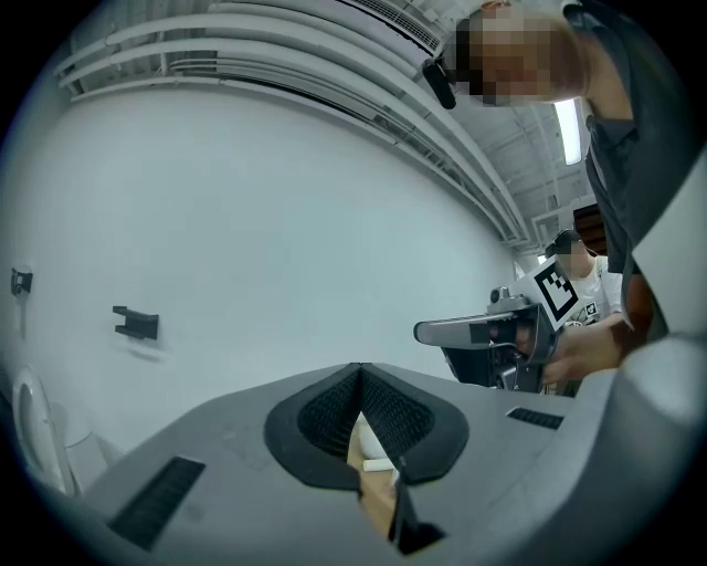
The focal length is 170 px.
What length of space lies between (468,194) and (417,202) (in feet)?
2.875

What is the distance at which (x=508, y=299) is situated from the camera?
163mm

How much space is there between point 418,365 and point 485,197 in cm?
202.5

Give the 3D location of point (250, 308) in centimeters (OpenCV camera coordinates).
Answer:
(-40.3, 10.1, 56.4)

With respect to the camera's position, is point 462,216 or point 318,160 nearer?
point 318,160

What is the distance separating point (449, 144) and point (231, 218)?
155.2 centimetres

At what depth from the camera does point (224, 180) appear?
55.2 cm

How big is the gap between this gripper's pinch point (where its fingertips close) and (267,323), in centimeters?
60.1

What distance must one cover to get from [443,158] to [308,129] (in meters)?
1.196

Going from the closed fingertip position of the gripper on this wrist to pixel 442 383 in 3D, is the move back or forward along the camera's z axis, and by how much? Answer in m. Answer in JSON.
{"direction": "back", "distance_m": 0.041}

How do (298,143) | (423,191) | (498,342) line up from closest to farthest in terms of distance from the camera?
1. (498,342)
2. (298,143)
3. (423,191)

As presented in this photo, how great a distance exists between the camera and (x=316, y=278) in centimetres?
70.9

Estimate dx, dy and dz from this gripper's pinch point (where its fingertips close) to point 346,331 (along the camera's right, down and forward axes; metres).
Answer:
(-0.056, 0.167, 0.626)

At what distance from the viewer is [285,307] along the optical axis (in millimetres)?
629

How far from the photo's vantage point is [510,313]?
133 mm

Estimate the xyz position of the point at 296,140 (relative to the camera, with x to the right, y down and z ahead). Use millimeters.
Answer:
(-341, -802, 747)

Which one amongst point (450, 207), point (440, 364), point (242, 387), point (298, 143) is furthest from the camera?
point (450, 207)

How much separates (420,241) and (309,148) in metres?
0.907

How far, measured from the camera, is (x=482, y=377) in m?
0.171

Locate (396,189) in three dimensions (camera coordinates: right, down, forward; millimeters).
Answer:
(274, -653, 1069)

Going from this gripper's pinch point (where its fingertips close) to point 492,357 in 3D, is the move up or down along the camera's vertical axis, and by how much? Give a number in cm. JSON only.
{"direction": "down", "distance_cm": 3.9}

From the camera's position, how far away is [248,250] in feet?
1.920

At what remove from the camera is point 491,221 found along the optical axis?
204.4cm

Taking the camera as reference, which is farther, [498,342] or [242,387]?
[242,387]

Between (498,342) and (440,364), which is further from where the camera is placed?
(440,364)

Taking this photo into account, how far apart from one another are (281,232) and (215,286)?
33.8 centimetres

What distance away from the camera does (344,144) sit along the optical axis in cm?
91.1
